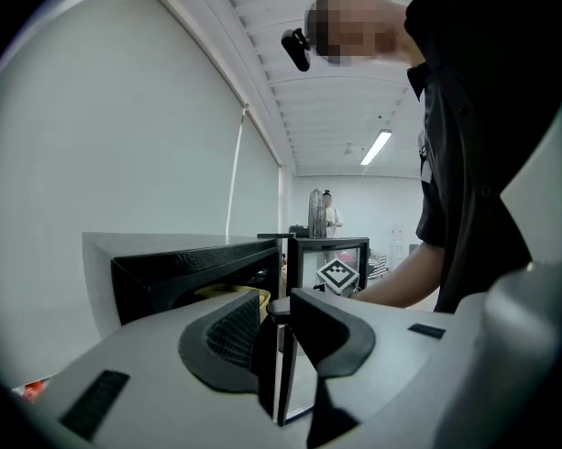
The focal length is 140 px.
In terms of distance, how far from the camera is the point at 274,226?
8.719ft

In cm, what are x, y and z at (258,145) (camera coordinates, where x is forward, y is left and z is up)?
(179.3, 30.7, 113.7)

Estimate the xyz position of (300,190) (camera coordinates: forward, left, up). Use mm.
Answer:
(3619, -519, 921)

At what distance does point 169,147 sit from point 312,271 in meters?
0.96

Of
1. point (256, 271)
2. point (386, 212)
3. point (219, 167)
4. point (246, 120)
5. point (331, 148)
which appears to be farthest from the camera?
point (386, 212)

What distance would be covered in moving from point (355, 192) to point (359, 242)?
331.1 centimetres

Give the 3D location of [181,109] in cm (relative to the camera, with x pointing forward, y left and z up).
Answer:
(59.4, 62.8, 73.6)

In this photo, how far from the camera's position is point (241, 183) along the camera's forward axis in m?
1.44

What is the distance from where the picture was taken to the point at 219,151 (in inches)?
40.93

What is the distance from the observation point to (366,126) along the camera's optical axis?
6.078ft

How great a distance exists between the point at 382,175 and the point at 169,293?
13.817ft

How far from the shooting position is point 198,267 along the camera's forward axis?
0.10 metres

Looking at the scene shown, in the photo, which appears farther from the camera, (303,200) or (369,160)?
(303,200)

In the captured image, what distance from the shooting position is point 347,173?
3.25m

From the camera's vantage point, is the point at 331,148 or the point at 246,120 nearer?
the point at 246,120

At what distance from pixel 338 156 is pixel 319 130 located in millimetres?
982

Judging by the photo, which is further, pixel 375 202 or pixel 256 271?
pixel 375 202

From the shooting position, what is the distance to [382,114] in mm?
1511

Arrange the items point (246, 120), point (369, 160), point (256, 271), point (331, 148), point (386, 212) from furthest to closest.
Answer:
point (386, 212) → point (331, 148) → point (369, 160) → point (246, 120) → point (256, 271)

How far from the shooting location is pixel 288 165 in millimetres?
2932

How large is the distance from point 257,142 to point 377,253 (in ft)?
11.42

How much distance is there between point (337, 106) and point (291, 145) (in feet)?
4.00

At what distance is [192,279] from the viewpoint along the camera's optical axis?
96mm
